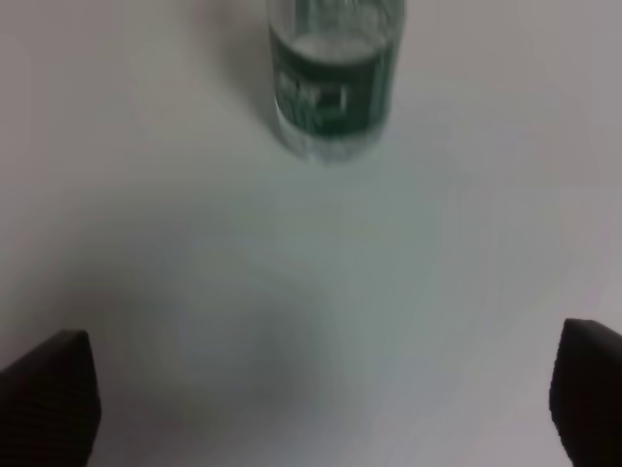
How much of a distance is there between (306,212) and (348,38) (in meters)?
0.09

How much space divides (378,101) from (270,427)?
0.469 ft

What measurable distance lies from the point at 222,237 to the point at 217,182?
0.03m

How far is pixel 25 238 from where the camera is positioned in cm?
26.9

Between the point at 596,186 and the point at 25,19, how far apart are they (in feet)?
1.04

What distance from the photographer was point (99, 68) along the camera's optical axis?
0.32 m

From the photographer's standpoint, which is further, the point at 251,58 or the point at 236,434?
the point at 251,58

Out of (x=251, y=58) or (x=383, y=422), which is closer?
(x=383, y=422)

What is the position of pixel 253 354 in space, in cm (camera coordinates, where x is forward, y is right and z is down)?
(24.7, -2.5, 5.0)

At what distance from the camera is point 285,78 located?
0.25m

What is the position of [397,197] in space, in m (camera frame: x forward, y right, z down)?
(0.287, 0.041, -0.017)

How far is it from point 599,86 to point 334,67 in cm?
17.4

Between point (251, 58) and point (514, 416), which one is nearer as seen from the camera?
point (514, 416)

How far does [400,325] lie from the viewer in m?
0.26

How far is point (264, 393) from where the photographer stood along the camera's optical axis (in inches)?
9.43

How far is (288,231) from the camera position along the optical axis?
0.905 ft

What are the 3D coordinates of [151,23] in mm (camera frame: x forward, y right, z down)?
(336, -91, -118)

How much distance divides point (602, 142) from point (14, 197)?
29.0 centimetres

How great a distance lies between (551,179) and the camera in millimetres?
294

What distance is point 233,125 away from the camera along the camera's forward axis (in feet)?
1.00

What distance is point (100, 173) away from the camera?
287 millimetres
